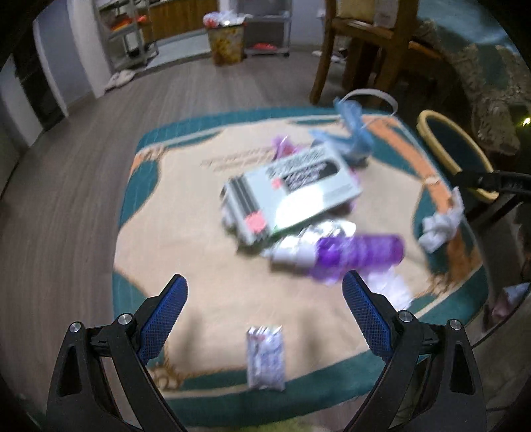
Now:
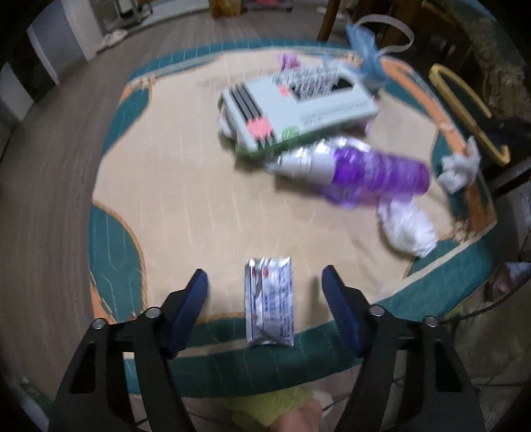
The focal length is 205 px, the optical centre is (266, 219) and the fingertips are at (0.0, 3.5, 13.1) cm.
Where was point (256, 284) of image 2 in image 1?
[255, 345]
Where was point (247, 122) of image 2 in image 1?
[245, 216]
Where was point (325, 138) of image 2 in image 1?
[312, 224]
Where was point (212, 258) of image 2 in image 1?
[221, 326]
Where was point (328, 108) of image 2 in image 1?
[315, 197]
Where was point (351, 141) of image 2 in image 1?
[336, 222]
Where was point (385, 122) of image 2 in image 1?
[370, 192]
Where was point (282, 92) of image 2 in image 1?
[275, 185]
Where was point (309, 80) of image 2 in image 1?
[299, 170]
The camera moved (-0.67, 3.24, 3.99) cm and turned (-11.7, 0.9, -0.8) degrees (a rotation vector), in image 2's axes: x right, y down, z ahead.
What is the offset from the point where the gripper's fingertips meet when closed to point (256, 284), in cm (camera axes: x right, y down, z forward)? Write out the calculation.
Same point in image 1: (255, 345)
Lens distortion: too large to triangulate
Depth ≈ 12.7 cm
Right of the camera = (x - centre x) * depth / focal length = (256 - 266) * 12.7 / 205 = -0.6 cm
Down from the camera = (y - centre y) * depth / focal length = (284 - 219) * 12.7 / 205 = 4.0 cm
Offset = (right, down, depth) - fingertips = (-0.6, 4.0, 12.7) - (0.0, 3.5, 13.1) = (-0.6, 0.5, -0.4) cm
Would the fingertips close on that exact spot? yes
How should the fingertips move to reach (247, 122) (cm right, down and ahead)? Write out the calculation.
Same point in image 1: (245, 216)
Lens distortion: too large to triangulate
Depth ≈ 14.2 cm
Right of the camera ≈ -1.4 cm
Down from the camera ≈ -7.3 cm
Offset = (right, down, depth) - fingertips = (-1.4, -7.3, 14.2) - (0.0, 3.5, 13.1) = (-1.4, -10.8, 1.1) cm
Would the fingertips close on that exact spot? no
